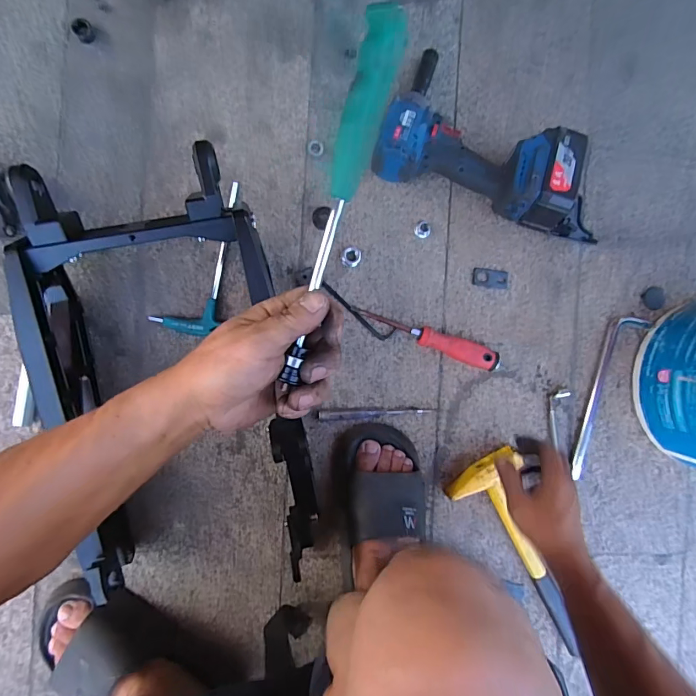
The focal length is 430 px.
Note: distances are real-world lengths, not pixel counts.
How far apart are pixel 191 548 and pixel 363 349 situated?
0.338 m

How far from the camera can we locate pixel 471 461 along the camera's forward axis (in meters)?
0.597

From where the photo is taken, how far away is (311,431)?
0.566 metres

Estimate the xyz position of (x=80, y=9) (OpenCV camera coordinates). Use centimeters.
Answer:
(-32.6, -41.2, 52.2)

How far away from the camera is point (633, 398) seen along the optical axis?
61.7 cm

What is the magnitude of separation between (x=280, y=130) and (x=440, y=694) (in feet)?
1.913

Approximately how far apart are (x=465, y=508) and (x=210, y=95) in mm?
645

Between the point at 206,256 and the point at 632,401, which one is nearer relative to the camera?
the point at 206,256

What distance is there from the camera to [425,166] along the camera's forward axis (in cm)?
53.3

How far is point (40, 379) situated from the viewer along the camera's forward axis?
429 mm

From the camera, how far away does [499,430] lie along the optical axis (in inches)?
23.77

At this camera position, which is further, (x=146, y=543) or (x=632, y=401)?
(x=632, y=401)

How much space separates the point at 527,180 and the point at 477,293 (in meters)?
0.155

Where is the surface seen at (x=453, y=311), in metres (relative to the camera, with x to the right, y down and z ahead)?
(0.147, -0.051, 0.595)

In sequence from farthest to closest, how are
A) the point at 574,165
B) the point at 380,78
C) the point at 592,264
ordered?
the point at 592,264 → the point at 574,165 → the point at 380,78

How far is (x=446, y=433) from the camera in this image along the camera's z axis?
59.5cm

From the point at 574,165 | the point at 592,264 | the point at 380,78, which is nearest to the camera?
the point at 380,78

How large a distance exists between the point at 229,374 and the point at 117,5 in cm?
55.8

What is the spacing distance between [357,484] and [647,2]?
0.814 metres

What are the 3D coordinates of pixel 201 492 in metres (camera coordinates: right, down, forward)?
(-0.189, 0.186, 0.550)

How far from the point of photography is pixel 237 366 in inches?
10.32

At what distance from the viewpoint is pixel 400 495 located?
526mm

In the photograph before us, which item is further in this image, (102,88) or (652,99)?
(652,99)
